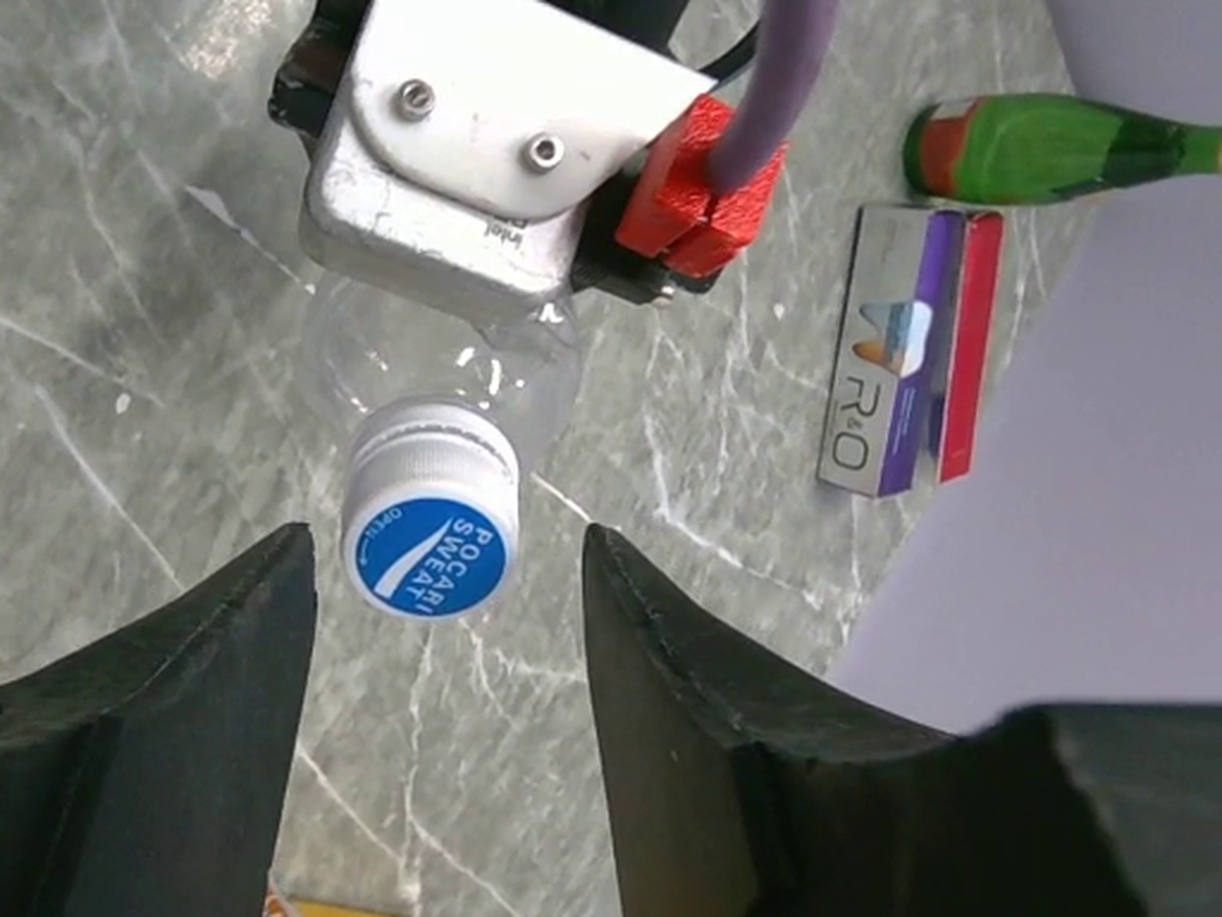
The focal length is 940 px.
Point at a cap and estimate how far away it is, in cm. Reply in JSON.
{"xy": [430, 497], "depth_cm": 15.7}
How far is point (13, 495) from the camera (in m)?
0.361
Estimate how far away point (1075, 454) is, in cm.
70.8
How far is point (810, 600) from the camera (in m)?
0.686
